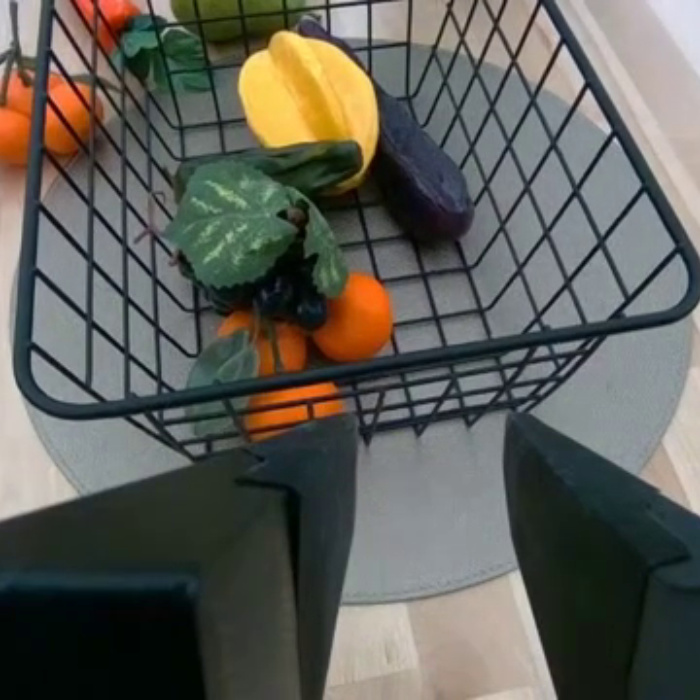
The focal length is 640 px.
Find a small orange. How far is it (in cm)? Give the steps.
Location: (350, 339)
Opposite edges: (331, 357), (384, 288)
Size in the image = sqrt((384 - 331)**2 + (357 - 288)**2) = 87 px
Actual size ~ 3.8 cm
Depth = focal length * actual size / size in the image = 640 * 3.8 / 87 = 28.0 cm
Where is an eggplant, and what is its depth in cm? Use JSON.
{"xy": [417, 174], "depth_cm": 32.1}
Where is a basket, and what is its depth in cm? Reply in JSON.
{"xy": [516, 298], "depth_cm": 32.9}
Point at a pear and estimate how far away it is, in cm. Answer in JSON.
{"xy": [226, 32], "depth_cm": 41.7}
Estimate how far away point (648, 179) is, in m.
0.20
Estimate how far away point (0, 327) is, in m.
0.33
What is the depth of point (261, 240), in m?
0.21
